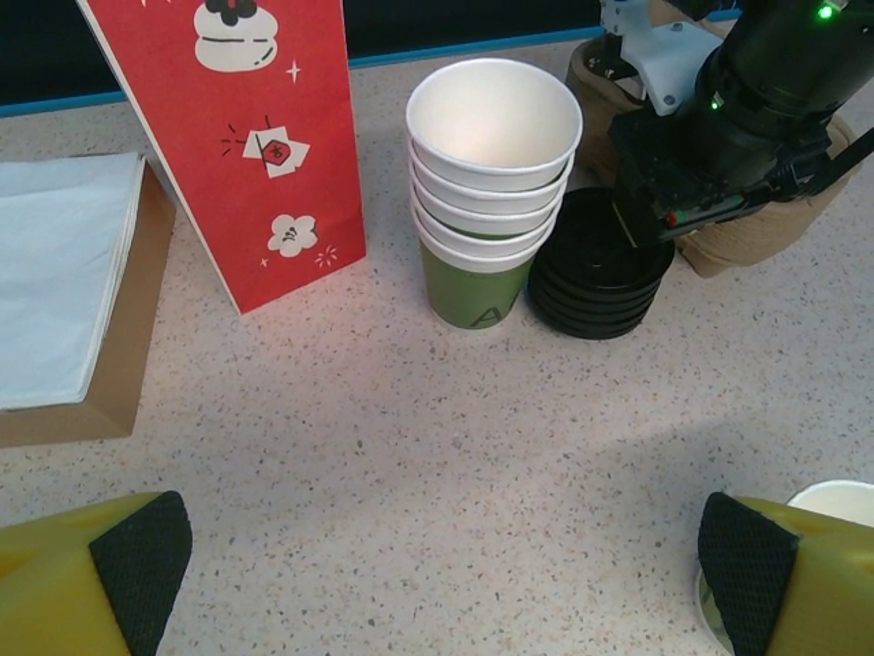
**how much the gripper must go left-right, up-down and front-back for touching the stacked cups @ 492,178, in meters? Positive means right and up and forward.**
(0.021, 0.022, 0.185)

